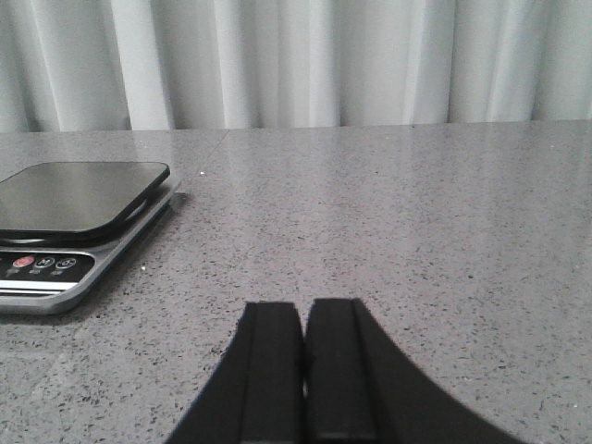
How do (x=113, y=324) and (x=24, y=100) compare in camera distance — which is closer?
(x=113, y=324)

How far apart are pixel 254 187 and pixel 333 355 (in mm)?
386

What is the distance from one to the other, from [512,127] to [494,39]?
0.418 feet

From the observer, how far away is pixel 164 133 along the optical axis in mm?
684

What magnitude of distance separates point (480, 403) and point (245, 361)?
167 millimetres

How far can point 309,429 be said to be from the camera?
74 mm

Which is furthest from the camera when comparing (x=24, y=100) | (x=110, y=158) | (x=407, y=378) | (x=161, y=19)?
(x=24, y=100)

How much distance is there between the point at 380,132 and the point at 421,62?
11.5 cm

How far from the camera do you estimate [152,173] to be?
403 millimetres

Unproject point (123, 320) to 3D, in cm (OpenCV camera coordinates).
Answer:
(-10.1, 6.5, 27.4)

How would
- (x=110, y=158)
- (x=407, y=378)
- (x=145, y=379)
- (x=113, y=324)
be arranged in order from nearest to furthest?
1. (x=407, y=378)
2. (x=145, y=379)
3. (x=113, y=324)
4. (x=110, y=158)

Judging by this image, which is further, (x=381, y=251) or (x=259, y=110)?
(x=259, y=110)

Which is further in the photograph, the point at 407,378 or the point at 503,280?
the point at 503,280

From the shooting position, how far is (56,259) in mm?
298

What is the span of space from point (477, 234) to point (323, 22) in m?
0.405

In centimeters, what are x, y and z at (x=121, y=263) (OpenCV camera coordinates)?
(-12.6, 3.8, 33.5)

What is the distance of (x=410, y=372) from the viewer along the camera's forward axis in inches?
3.04

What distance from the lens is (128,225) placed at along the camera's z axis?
1.115 feet

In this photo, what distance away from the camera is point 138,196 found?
356 millimetres

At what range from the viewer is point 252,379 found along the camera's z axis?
7.8 centimetres

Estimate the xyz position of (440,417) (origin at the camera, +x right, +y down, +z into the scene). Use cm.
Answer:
(2.1, 3.0, 6.6)

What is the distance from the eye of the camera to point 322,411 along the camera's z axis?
74mm

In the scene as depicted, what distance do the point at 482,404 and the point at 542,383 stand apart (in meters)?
0.035
